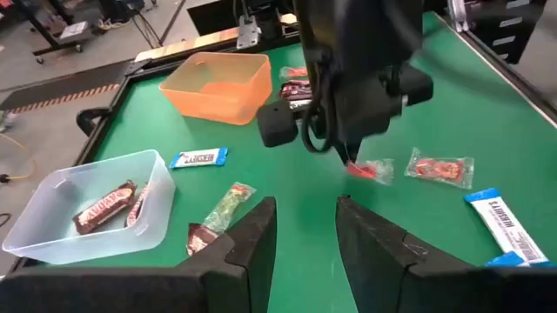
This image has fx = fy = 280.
Is the target, the dark brown PayDay bar seen at (90, 218), left or right of where the fingers are? -> left
tcp to the dark brown PayDay bar seen at (90, 218) along the approach axis, how far -> 24.6 centimeters
Would the jaws have to travel up or down in the wrist-cam image to be aimed directly at the dark brown PayDay bar seen at (90, 218)? -> down
